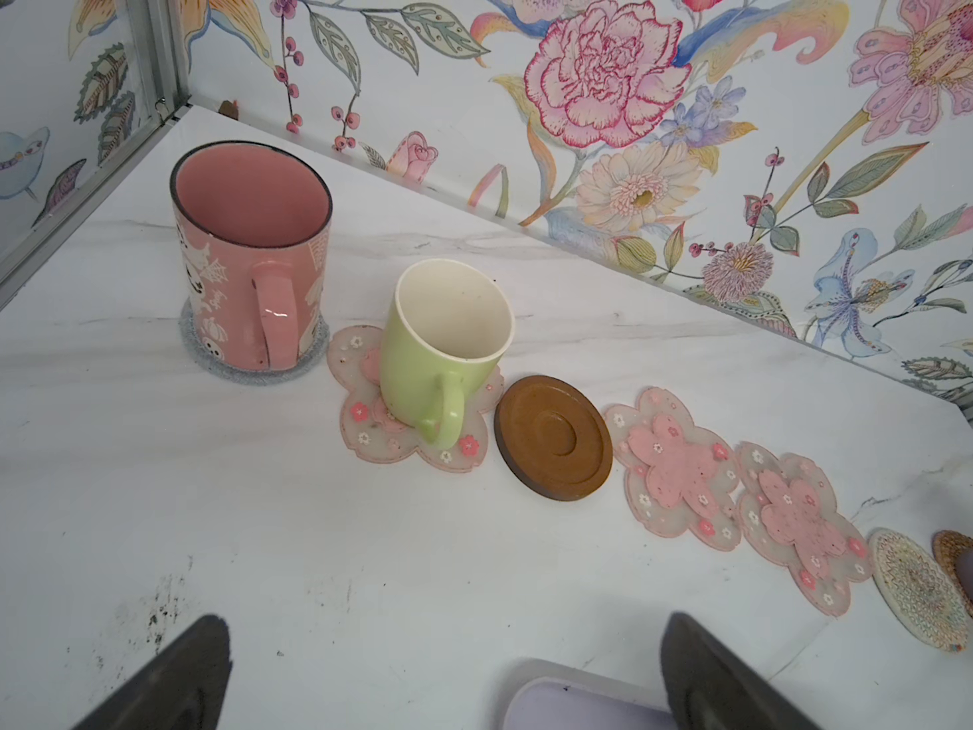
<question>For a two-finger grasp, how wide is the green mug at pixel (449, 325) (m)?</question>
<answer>I'd estimate 0.071 m.</answer>
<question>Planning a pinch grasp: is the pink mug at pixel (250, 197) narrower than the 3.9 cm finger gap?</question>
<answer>No</answer>
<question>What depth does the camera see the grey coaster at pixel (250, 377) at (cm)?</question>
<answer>About 33.3 cm from the camera.</answer>
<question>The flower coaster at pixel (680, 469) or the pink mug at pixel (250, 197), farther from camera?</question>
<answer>Probably the flower coaster.</answer>
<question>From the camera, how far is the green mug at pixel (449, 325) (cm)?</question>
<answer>The green mug at pixel (449, 325) sits about 33.6 cm away.</answer>
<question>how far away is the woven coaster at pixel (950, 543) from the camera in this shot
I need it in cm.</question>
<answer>Maybe 49.1 cm.</answer>
